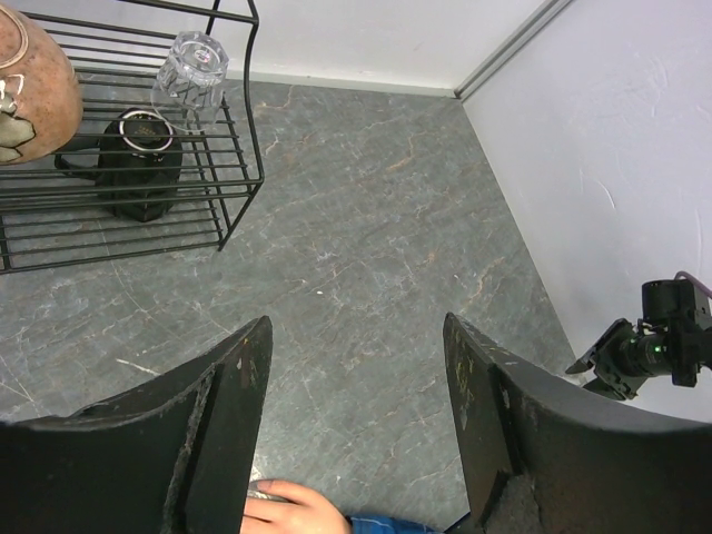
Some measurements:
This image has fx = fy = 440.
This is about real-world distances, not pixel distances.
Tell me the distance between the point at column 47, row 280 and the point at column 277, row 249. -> approximately 25.9 cm
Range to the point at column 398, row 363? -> approximately 62.9 cm
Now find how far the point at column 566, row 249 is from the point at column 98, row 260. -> approximately 81.0 cm
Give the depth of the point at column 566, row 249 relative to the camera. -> approximately 87.7 cm
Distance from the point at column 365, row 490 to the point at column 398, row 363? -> approximately 17.3 cm
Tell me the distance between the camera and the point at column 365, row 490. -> approximately 53.7 cm
